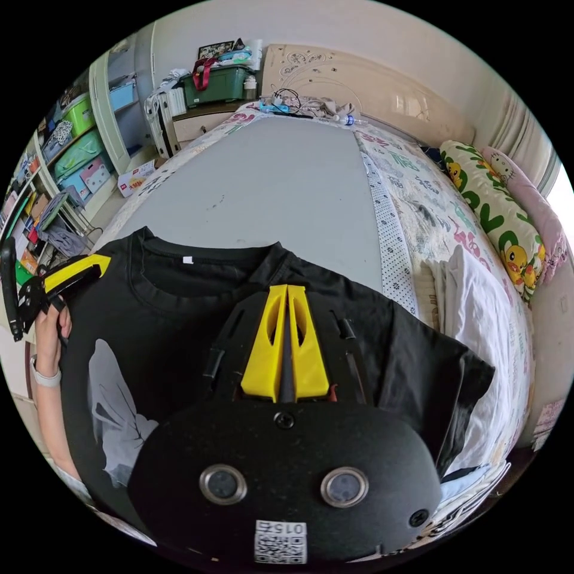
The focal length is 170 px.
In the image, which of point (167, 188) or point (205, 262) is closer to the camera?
point (205, 262)

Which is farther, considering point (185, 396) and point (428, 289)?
point (428, 289)

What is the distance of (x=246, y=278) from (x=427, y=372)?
0.921 feet

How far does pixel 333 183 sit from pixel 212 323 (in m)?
0.37

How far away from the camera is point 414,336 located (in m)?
0.19

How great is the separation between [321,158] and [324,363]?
532 millimetres

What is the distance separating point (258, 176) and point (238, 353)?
1.241ft

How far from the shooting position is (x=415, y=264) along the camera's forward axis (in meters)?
0.26

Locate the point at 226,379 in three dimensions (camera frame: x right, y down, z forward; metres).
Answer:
(-0.025, 0.035, 0.062)

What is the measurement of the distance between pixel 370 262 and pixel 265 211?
0.19 metres

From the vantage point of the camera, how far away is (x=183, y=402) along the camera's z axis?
14.3 cm

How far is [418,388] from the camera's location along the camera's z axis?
16.3 cm

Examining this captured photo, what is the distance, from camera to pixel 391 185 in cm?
39.3

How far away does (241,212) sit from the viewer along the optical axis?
0.27 metres

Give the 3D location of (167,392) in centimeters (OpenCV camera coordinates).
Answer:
(-13.7, 11.3, 14.4)

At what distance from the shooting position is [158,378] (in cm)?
14.9

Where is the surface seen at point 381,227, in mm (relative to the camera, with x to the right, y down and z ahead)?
(185, -129, 288)

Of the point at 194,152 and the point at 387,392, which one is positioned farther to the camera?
the point at 194,152

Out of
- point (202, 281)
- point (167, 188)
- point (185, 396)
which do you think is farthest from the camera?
point (167, 188)

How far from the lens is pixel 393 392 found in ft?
0.53

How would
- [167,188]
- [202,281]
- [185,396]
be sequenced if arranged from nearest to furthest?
[185,396], [202,281], [167,188]

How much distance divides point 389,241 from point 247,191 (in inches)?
11.41

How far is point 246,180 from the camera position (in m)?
0.31
